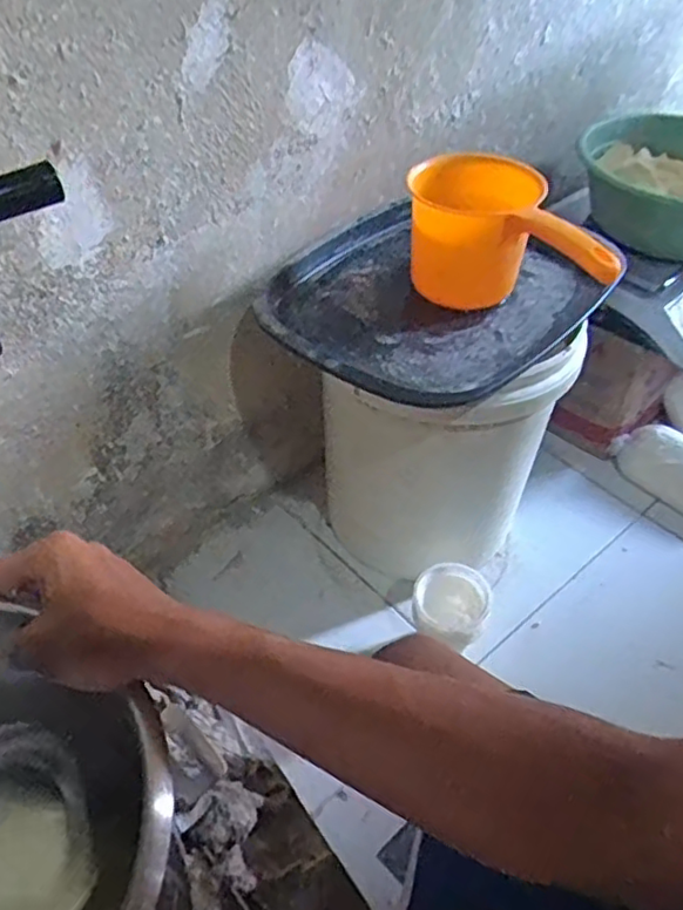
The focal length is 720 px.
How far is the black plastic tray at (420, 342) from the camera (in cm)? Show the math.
Opposite edges: (271, 278), (580, 327)
Physical size ≈ 33.6 cm
Size in the image = sqrt((580 - 271)^2 + (327 - 278)^2) = 313 px
Distance from the camera = focal length * physical size / size in the image = 720 * 33.6 / 313 = 77.3 cm
